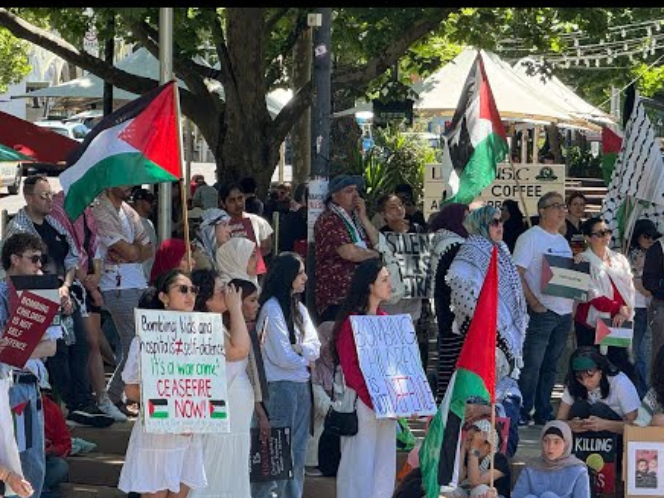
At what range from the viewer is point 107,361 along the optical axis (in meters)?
14.1

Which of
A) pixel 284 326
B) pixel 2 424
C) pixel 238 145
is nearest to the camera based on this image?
pixel 2 424

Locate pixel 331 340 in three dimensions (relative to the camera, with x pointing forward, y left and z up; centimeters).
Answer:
(1030, 0, -53)

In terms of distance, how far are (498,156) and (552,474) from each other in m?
2.83

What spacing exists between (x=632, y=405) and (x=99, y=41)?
10.2 meters

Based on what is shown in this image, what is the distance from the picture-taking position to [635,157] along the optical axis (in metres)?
14.1

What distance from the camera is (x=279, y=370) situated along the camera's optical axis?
10.3 meters

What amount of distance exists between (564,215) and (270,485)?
3.72m

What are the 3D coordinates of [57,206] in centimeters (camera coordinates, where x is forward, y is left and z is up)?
(1184, 185, 29)

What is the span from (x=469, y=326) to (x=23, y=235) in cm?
271

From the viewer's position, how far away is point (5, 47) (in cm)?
3982

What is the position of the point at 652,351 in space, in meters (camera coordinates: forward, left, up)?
(13.40, -2.43, -0.77)

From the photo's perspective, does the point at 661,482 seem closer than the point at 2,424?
No

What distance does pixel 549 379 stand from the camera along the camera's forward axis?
12.8 meters

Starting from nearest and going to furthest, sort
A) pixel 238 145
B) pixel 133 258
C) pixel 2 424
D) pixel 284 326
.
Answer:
pixel 2 424 < pixel 284 326 < pixel 133 258 < pixel 238 145

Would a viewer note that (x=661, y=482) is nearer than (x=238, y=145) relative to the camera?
Yes

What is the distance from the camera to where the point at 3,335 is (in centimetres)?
982

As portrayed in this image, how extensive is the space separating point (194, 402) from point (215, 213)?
4.46 meters

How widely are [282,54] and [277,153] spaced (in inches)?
84.7

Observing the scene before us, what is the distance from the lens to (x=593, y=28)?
16.5 meters

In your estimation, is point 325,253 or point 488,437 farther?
point 325,253

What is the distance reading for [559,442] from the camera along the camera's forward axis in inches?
394

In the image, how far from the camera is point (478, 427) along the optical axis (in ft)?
32.7
